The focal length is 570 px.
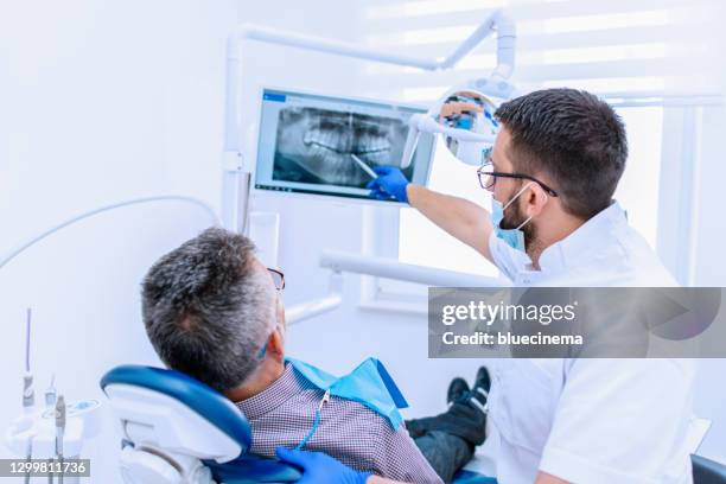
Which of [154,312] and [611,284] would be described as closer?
[154,312]

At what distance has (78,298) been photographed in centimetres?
166

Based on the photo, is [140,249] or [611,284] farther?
[140,249]

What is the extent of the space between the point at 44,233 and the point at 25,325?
45 cm

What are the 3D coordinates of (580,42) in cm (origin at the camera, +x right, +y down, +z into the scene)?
(76, -70, 201)

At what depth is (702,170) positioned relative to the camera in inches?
75.9

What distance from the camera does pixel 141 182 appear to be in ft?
6.03

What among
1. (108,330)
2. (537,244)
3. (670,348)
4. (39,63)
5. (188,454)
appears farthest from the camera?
(108,330)

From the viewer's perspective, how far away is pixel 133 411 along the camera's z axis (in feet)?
2.37

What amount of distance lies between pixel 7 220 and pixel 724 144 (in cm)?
214

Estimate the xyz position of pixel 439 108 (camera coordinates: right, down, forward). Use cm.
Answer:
(20, -35, 151)

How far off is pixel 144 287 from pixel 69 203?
0.91 metres

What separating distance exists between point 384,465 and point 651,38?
1.70m

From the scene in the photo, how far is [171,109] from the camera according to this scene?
1.92 meters

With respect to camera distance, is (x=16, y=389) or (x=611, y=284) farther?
(x=16, y=389)

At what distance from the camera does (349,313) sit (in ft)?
8.11

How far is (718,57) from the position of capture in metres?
1.88

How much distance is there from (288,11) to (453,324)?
4.70 ft

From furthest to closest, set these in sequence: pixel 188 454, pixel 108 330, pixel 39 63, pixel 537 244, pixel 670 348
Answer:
pixel 108 330
pixel 39 63
pixel 537 244
pixel 670 348
pixel 188 454

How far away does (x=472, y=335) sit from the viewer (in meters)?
1.85

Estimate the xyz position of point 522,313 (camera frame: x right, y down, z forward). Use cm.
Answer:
(34, 15, 123)

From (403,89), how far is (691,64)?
1.01 metres

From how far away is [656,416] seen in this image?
859mm
